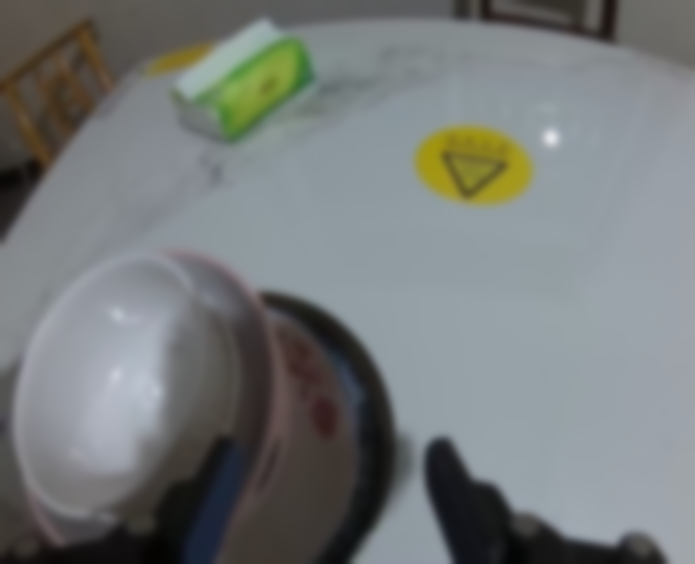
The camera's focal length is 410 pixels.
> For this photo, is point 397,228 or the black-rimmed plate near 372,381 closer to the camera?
The black-rimmed plate near 372,381
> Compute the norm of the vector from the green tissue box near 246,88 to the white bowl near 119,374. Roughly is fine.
About 31cm
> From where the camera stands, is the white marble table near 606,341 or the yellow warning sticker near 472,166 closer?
The white marble table
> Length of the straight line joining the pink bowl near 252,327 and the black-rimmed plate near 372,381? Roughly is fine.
About 8cm
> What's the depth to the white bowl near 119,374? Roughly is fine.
About 19cm
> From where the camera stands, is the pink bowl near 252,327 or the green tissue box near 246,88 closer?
The pink bowl
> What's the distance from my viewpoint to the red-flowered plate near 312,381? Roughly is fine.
About 22cm
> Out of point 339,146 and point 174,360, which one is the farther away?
Point 339,146
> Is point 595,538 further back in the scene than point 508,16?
No
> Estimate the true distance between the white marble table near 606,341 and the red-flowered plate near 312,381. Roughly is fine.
About 19cm
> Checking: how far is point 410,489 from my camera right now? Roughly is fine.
About 20cm
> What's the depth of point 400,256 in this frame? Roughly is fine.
About 29cm
